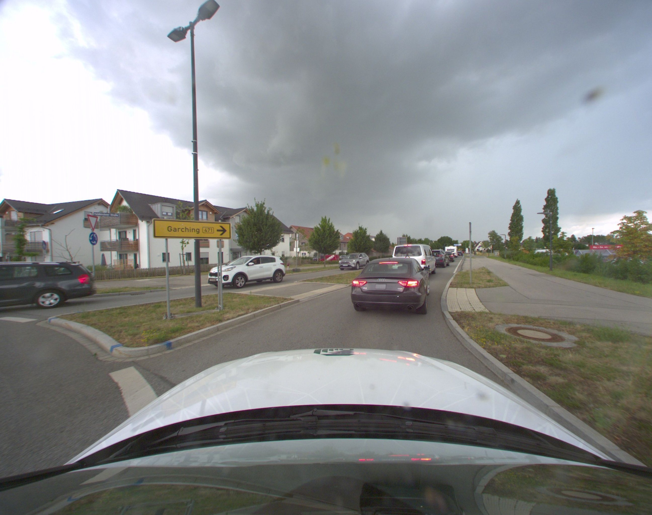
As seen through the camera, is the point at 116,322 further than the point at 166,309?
No

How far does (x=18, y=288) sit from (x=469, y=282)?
1597cm

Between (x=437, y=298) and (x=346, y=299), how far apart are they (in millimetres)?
2947

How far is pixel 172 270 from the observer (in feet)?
86.6

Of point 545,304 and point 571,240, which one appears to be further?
point 571,240

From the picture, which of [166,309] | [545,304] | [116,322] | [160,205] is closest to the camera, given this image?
[116,322]

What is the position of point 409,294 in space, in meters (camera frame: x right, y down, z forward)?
(1.72, 0.83, 5.31)

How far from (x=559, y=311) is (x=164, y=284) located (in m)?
19.9

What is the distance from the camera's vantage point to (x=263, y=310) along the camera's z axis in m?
6.67

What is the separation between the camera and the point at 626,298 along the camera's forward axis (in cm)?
710

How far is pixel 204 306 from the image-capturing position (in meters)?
7.60

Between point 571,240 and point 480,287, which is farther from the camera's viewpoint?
point 571,240

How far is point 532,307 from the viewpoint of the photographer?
6023 millimetres

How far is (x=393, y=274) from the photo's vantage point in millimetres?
5489

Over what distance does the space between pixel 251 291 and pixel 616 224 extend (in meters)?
27.3

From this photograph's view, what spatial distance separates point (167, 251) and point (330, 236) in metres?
20.2

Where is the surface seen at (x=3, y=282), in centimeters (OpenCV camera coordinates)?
(-997, 79, 743)

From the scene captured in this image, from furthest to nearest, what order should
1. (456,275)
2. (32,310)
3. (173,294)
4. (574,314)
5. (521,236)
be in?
(521,236) → (456,275) → (173,294) → (32,310) → (574,314)

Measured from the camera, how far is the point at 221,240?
21.6 feet

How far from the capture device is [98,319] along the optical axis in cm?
584

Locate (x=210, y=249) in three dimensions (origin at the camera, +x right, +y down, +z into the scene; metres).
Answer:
(-16.92, -0.97, 34.43)

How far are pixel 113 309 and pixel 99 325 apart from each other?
7.22 ft

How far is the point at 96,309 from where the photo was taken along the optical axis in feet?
25.3
